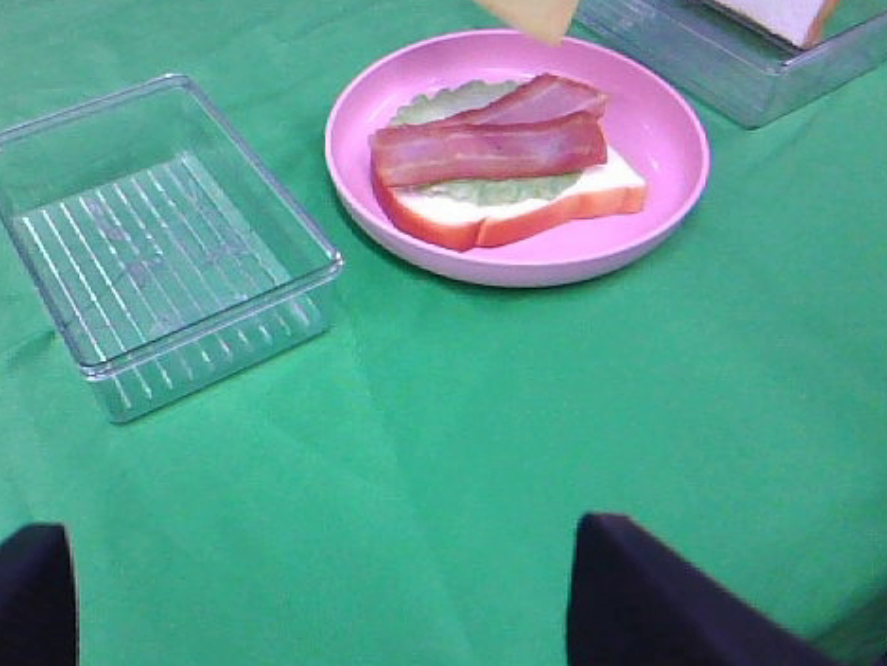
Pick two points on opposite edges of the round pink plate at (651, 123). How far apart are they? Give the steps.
Actual span ~ 20.7 cm
Opposite edges: (328, 157), (708, 157)
Span in the image = 708 - 328 = 380 px
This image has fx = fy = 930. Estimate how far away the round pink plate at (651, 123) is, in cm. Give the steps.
Depth = focal length * actual span / span in the image = 930 * 20.7 / 380 = 50.7 cm
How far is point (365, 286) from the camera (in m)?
0.50
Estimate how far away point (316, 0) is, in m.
0.69
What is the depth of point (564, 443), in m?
0.43
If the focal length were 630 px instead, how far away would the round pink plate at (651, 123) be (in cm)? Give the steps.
Depth = focal length * actual span / span in the image = 630 * 20.7 / 380 = 34.3 cm
